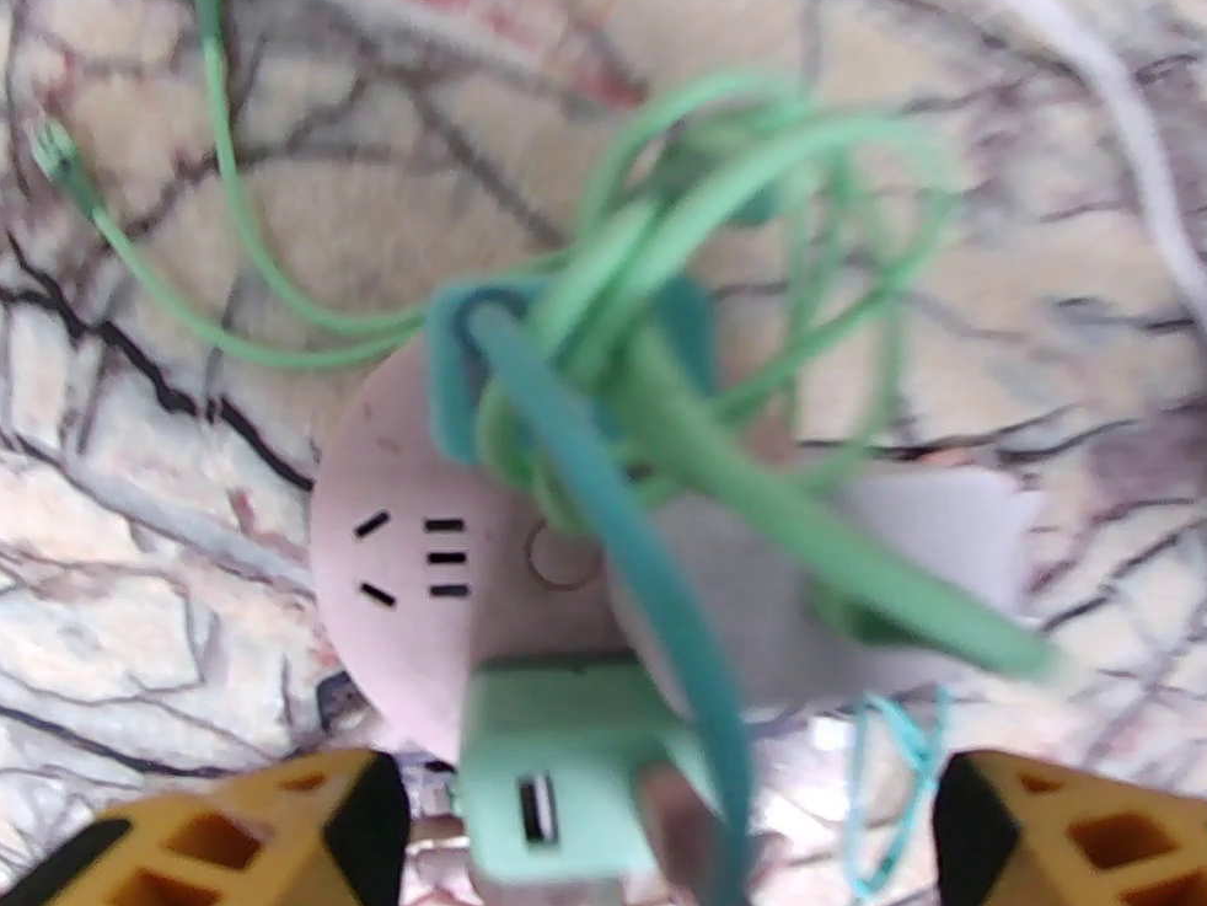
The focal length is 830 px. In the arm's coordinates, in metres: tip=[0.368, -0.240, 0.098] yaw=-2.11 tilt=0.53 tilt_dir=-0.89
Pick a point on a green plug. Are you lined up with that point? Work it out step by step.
Green plug: at (548, 788)
Going straight down, the gripper lands at: (599, 700)
Gap right in the image ≈ -0.009 m
Gap up in the image ≈ -0.011 m
Image right, in the arm's axes = (cos(yaw), sin(yaw)) = (cos(-2.11), sin(-2.11)) = (-0.513, -0.858)
Image up, in the arm's axes = (-sin(yaw), cos(yaw)) = (0.858, -0.513)
Move = gap right × image right + gap up × image up = -0.009 × (-0.513, -0.858) + (-0.011) × (0.858, -0.513) = (-0.005, 0.013) m
Goal = tip + move = (0.368, -0.240) + (-0.005, 0.013) = (0.363, -0.227) m
Length of the move = √((-0.005)² + 0.013²) = 0.014 m
Lined up (within 0.02 m)? 0.014 < 0.02, so yes
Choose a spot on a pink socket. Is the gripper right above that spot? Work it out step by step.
Pink socket: at (389, 550)
Going straight down, the gripper lands at: (599, 700)
Gap right in the image ≈ -0.034 m
Gap up in the image ≈ 0.017 m
Image right, in the arm's axes = (cos(yaw), sin(yaw)) = (cos(-2.11), sin(-2.11)) = (-0.513, -0.858)
Image up, in the arm's axes = (-sin(yaw), cos(yaw)) = (0.858, -0.513)
Move = gap right × image right + gap up × image up = -0.034 × (-0.513, -0.858) + 0.017 × (0.858, -0.513) = (0.032, 0.020) m
Goal = tip + move = (0.368, -0.240) + (0.032, 0.020) = (0.400, -0.220) m
Length of the move = √(0.032² + 0.020²) = 0.038 m
Lined up (within 0.02 m)? 0.038 ≥ 0.02, so no
